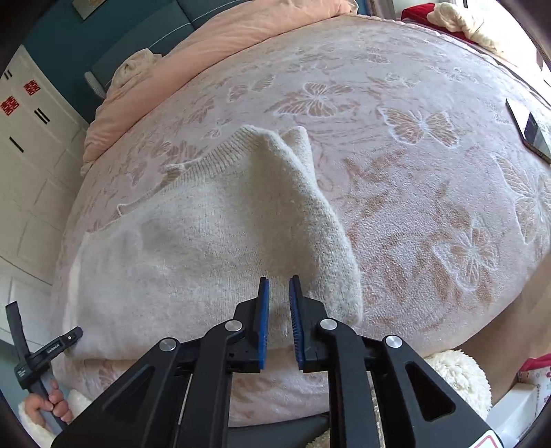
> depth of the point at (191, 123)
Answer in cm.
about 41.1 centimeters
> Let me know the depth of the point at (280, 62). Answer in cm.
about 44.6 centimeters
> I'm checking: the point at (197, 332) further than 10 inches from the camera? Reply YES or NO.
NO
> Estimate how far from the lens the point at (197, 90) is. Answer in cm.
about 55.7 centimeters
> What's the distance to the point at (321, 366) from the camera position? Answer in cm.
about 6.3 centimeters
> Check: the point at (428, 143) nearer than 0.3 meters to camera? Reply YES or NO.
YES
